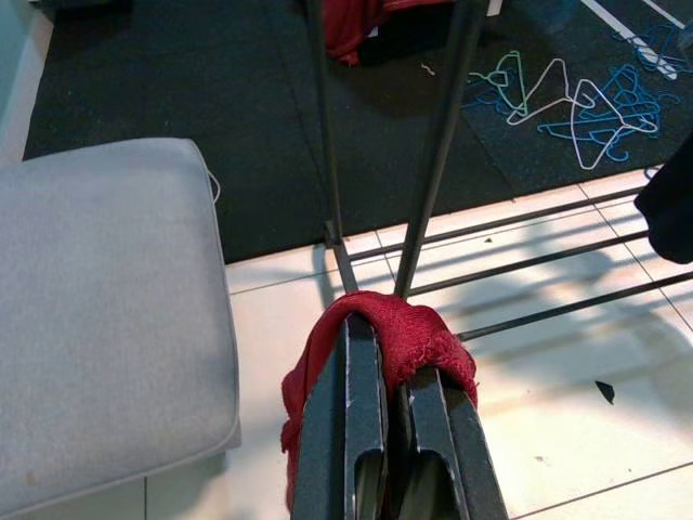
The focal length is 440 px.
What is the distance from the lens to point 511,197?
1170 mm

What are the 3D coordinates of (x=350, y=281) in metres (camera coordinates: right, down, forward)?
(0.008, 0.046, 0.873)

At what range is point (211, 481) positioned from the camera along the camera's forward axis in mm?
795

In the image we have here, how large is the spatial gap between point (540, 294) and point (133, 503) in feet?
3.046

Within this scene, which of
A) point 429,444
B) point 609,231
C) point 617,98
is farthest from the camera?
point 617,98

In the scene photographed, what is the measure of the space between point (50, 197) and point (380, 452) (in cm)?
77.9

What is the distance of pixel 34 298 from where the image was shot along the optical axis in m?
0.574

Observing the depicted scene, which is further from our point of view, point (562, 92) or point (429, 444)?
point (562, 92)

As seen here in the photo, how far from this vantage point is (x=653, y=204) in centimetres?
79.5

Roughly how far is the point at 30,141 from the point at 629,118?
1787 mm

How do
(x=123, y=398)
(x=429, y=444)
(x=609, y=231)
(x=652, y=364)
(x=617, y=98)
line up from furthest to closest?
1. (x=617, y=98)
2. (x=609, y=231)
3. (x=652, y=364)
4. (x=123, y=398)
5. (x=429, y=444)

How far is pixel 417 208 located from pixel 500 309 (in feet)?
2.151

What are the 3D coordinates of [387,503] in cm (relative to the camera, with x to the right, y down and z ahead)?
(0.7, 4.1, 7.3)

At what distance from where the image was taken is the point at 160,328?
0.557m

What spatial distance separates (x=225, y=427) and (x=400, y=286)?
0.873 ft

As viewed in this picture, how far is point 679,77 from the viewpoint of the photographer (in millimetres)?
1387

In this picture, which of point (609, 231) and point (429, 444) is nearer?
point (429, 444)

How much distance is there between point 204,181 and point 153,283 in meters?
0.226

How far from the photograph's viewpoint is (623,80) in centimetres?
139.7

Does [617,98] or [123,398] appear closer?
[123,398]

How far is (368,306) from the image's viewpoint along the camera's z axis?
0.089 m

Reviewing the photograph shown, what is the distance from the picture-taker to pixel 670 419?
842mm

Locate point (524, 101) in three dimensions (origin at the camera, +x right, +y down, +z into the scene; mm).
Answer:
(559, -490, 1366)
